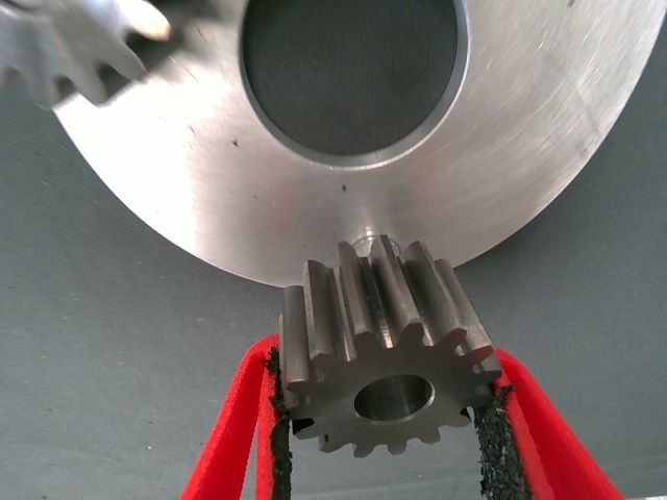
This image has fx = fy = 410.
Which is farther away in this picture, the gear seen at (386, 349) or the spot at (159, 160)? The spot at (159, 160)
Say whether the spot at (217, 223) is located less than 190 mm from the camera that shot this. Yes
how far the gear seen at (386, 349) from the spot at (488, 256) 79 mm
